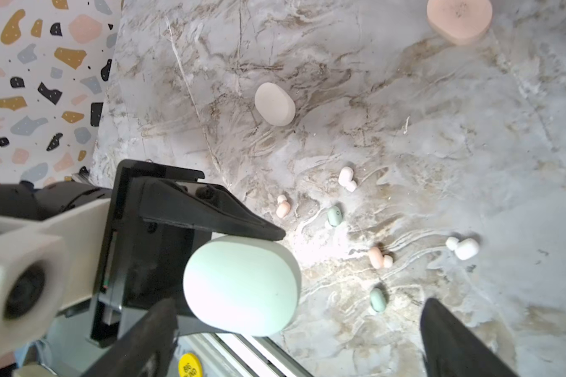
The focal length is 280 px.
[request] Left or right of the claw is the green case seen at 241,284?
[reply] Left
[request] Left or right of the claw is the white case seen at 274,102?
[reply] Left
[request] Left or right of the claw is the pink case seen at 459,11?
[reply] Right
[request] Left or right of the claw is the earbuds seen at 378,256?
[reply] Right
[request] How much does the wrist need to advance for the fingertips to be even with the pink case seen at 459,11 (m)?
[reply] 0.224 metres
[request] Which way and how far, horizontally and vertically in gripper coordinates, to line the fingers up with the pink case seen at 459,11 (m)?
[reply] 0.153 metres right / 0.081 metres up
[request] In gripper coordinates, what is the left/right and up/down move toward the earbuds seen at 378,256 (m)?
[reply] 0.090 metres right / 0.142 metres down
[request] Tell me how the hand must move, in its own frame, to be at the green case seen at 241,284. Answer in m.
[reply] 0.026 metres left / 0.028 metres down / 0.035 metres forward
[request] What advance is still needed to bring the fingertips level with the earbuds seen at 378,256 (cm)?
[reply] 16.3 centimetres
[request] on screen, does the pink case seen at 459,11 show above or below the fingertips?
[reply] Above
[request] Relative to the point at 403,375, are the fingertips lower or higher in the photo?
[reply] Higher
